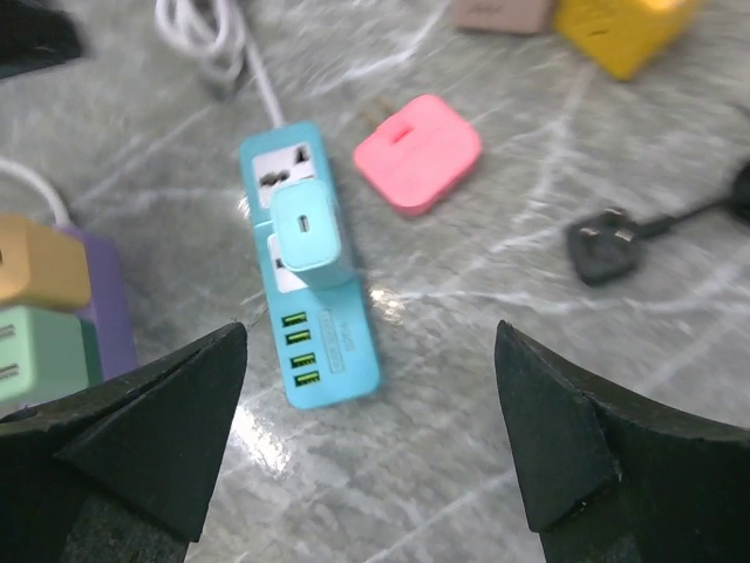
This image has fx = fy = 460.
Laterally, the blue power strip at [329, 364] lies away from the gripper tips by 22 mm to the left.
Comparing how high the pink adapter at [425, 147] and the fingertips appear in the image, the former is higher.
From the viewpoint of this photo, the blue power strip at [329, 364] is 233 mm away.
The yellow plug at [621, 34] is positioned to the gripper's right.
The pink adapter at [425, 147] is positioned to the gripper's right.
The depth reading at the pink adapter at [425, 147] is 271 mm.
